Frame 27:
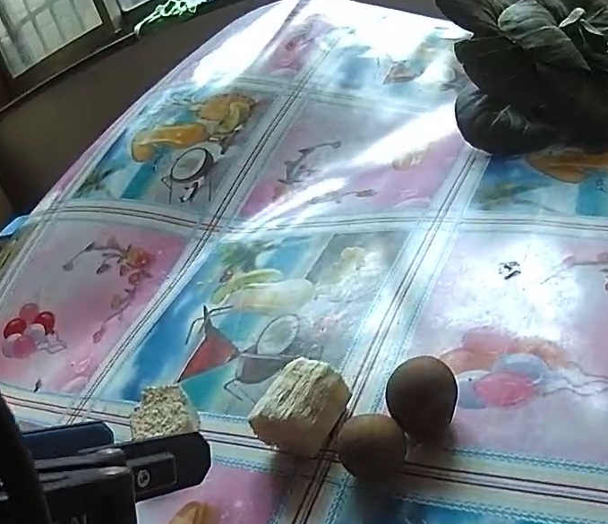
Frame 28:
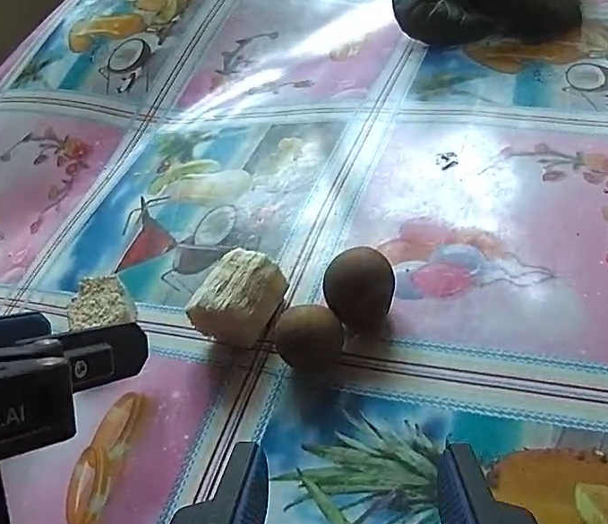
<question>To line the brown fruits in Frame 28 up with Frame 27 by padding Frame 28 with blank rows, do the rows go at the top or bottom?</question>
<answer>Top</answer>
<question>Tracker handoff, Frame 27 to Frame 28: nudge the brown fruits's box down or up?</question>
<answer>Up</answer>
